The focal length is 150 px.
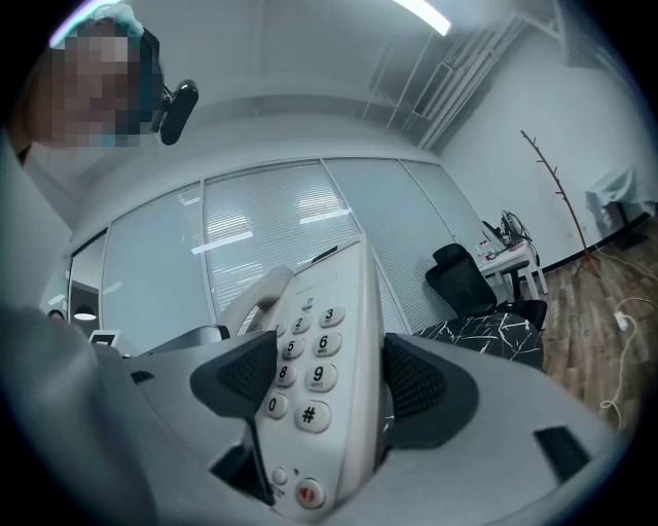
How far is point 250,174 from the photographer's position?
3.714 feet

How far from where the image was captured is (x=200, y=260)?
80.8 centimetres

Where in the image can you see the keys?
[325,344]

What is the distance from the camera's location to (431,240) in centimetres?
130.0

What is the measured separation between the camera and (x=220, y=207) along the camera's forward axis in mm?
967

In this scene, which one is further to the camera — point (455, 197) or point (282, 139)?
point (455, 197)

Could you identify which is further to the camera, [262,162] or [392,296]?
[262,162]

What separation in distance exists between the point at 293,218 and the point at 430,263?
46.44 inches

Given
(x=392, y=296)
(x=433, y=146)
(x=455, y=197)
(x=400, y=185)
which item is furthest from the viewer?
(x=433, y=146)

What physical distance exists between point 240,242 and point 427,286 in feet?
4.63

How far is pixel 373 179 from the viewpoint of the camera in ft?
4.65

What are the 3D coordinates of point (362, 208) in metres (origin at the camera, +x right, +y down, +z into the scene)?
(0.267, -0.432, 1.240)

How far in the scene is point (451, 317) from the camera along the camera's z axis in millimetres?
1057

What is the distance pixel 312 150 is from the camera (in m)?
1.35

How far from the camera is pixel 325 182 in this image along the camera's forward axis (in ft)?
4.14

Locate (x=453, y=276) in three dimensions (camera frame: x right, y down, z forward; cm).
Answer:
(96.0, 13.3, 101.6)

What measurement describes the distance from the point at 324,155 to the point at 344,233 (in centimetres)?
88.3

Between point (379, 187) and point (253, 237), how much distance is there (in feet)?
3.99
